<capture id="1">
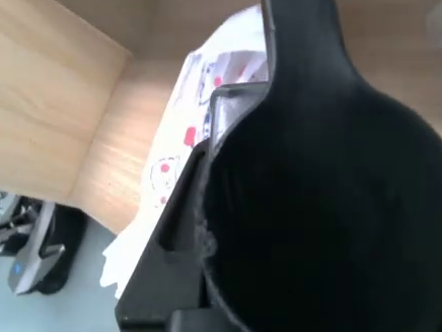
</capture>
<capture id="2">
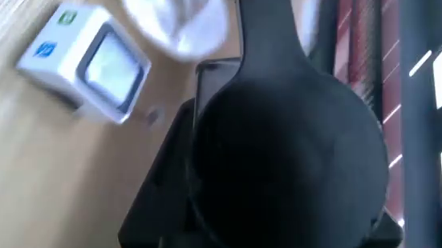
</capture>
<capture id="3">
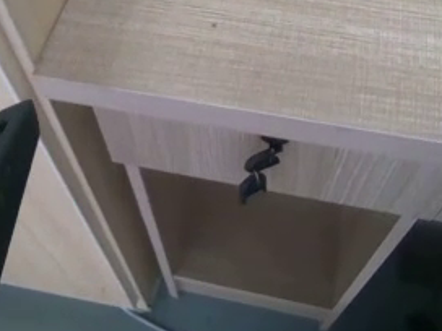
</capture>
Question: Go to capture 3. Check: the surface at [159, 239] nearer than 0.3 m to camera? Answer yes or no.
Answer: no

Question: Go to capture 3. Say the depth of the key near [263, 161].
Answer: 0.37 m

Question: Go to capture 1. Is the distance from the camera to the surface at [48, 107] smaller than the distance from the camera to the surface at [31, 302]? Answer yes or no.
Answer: yes

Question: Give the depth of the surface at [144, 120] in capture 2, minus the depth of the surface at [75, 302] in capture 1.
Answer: -1.24 m

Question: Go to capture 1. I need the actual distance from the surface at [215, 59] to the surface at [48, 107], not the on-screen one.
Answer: 0.38 m

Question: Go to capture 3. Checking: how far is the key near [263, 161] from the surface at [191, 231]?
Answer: 0.53 m

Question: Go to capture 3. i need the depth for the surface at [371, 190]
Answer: 0.42 m

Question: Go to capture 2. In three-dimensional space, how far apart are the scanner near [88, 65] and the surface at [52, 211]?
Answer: 0.19 m

